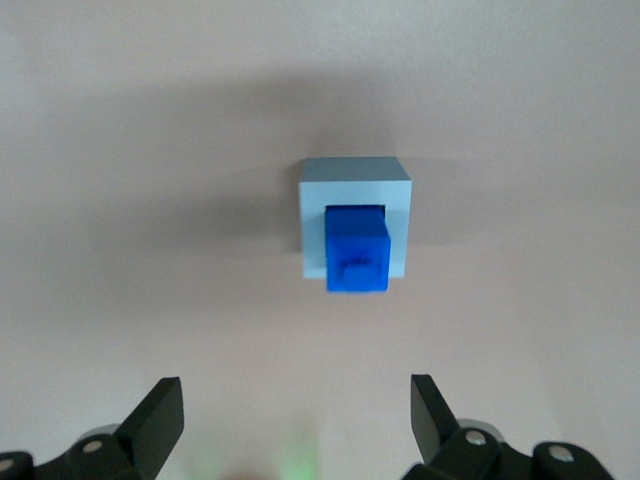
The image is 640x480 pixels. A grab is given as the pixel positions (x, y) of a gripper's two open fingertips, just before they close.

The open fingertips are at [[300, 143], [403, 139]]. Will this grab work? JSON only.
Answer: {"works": false, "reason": "misses"}

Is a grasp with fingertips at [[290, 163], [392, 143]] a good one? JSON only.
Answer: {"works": false, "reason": "slips"}

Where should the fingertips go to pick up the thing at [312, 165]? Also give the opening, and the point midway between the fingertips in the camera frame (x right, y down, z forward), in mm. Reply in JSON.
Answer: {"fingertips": [[301, 254], [412, 236]], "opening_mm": 90, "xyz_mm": [25, 4, 310]}

